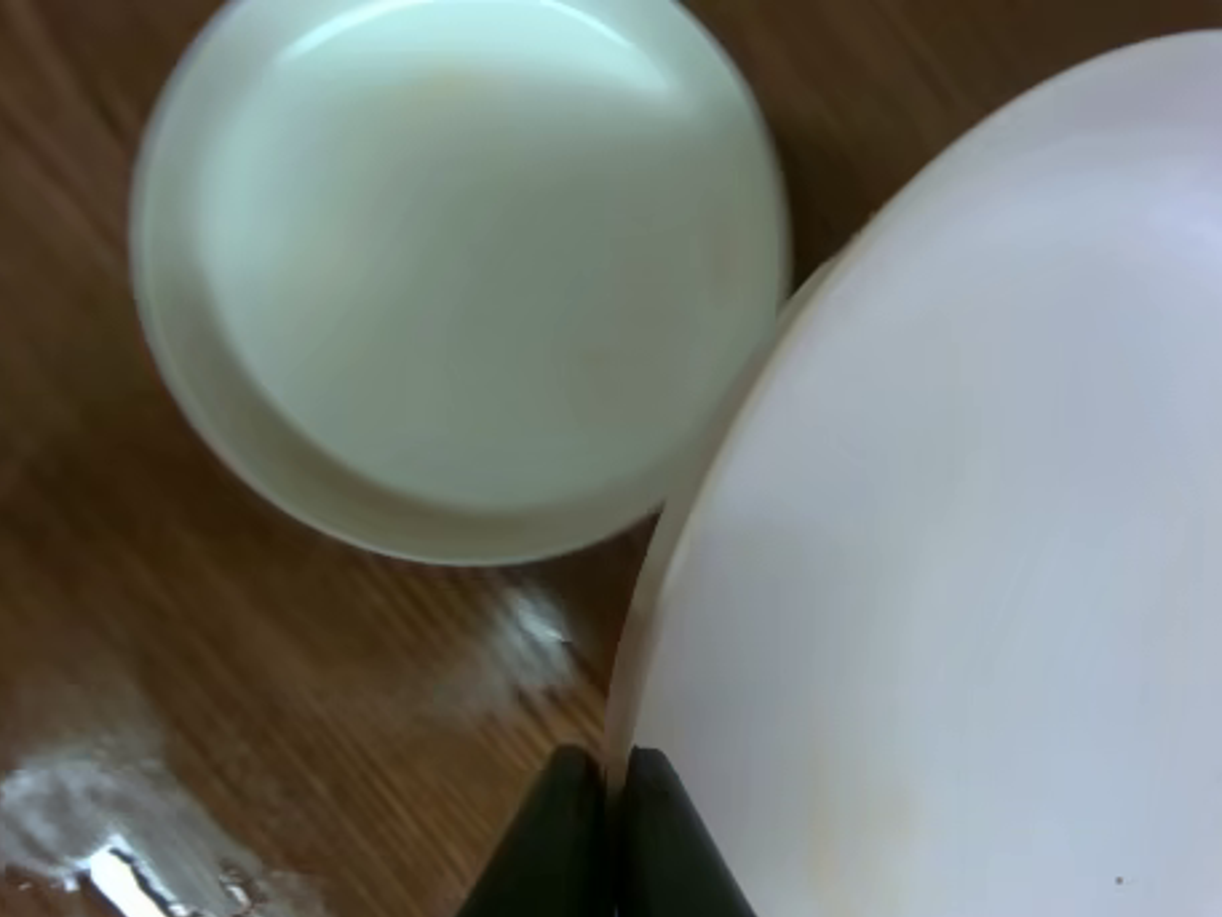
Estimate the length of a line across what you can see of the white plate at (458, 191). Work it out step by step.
Actual size ~ 18.7 cm
Edges: (137, 280), (782, 280)
Size in the image = 782 - 137 = 645 px
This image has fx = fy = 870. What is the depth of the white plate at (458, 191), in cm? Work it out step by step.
Depth = focal length * actual size / size in the image = 870 * 18.7 / 645 = 25.2 cm
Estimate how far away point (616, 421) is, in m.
0.270
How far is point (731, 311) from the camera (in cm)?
27.1
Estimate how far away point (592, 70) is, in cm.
26.5
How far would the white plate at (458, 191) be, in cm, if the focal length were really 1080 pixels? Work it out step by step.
Depth = focal length * actual size / size in the image = 1080 * 18.7 / 645 = 31.3 cm
